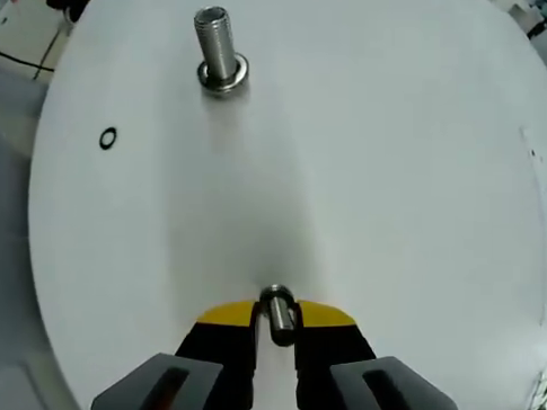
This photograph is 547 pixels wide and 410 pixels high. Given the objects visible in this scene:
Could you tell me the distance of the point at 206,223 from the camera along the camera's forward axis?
140 millimetres

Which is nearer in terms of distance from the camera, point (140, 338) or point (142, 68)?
point (140, 338)

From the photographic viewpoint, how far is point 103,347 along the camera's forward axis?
0.121 m

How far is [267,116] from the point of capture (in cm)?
15.2

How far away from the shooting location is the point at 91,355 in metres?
0.119

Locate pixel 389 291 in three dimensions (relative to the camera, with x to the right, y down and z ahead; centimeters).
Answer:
(7.6, 5.7, 13.7)

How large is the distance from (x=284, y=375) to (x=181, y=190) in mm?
137

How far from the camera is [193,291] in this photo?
0.133 m

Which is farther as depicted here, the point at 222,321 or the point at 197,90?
the point at 197,90

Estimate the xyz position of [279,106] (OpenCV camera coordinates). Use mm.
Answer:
(4, -67, 154)

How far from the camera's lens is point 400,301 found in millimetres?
136

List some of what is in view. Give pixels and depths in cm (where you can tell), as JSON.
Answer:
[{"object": "large bolt", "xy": [219, 48], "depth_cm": 11.0}, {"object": "small bolt", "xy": [278, 312]}]

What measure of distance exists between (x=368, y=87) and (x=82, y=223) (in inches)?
9.50

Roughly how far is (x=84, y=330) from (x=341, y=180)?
0.727 ft

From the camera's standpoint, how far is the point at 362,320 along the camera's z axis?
133 mm

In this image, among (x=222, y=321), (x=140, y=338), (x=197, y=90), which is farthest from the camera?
(x=197, y=90)

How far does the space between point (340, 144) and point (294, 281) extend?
92mm

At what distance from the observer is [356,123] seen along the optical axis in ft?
0.507
